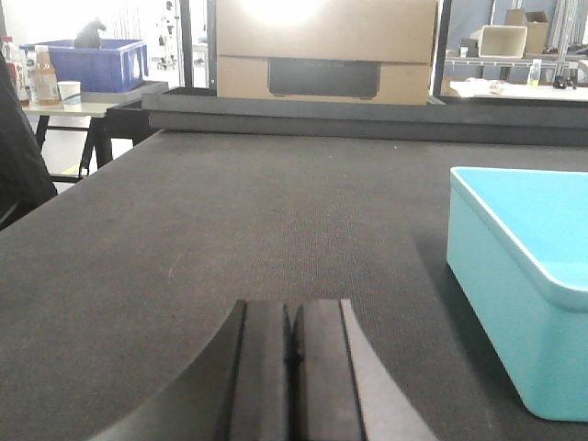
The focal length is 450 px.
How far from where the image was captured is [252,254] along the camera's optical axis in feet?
1.61

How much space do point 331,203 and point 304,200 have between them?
0.04 meters

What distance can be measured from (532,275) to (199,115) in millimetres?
829

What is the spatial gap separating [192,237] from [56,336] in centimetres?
19.4

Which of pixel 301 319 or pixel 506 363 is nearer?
pixel 301 319

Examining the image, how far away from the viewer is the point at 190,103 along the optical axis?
994 millimetres

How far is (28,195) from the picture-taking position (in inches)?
40.19

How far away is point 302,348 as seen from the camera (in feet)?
0.29

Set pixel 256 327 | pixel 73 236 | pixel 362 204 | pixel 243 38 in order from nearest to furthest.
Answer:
1. pixel 256 327
2. pixel 73 236
3. pixel 362 204
4. pixel 243 38

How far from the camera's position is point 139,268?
0.46m

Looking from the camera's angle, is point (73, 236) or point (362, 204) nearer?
point (73, 236)

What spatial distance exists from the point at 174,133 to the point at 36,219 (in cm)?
48.3

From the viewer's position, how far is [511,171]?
46.2 cm

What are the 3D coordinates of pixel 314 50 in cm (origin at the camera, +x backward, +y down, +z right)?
(-97.2, -32.1, 6.7)

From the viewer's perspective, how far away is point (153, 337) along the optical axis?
359 millimetres

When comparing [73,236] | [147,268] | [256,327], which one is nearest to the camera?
[256,327]

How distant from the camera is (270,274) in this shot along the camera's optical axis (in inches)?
17.79

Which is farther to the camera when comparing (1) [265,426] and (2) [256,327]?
(2) [256,327]

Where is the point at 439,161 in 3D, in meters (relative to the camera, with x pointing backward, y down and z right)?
(-0.850, -0.074, 0.290)

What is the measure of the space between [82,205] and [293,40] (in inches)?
22.48

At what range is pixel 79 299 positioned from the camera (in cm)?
40.6

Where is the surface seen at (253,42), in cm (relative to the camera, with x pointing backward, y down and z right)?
(-97.1, -33.6, -6.3)

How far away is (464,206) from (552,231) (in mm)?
131
